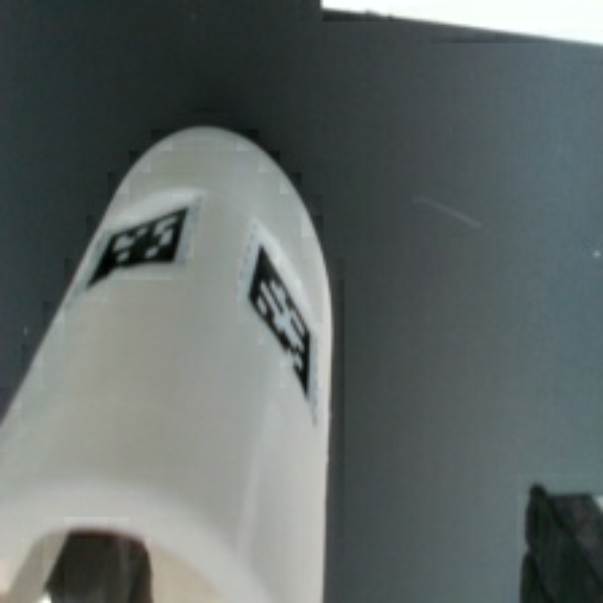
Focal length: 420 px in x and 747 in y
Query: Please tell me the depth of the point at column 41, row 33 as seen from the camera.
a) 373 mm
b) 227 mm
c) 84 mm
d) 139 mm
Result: d
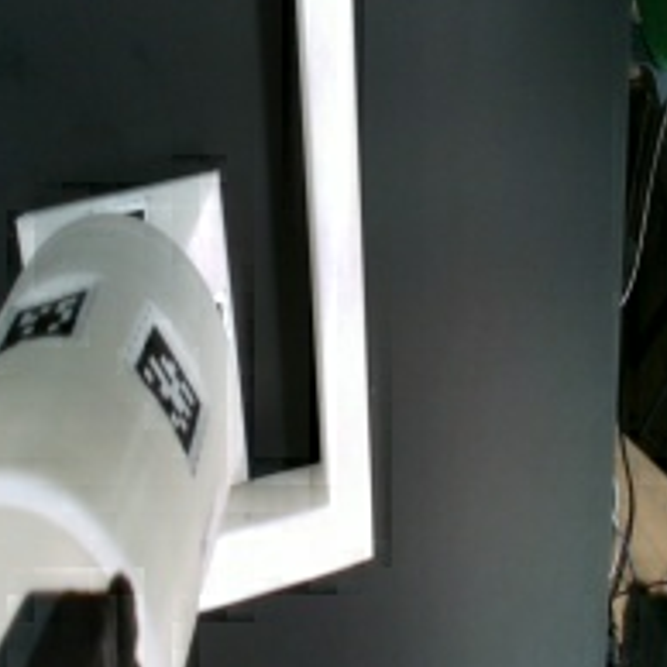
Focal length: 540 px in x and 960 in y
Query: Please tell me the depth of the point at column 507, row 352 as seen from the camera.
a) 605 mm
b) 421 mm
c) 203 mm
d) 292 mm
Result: d
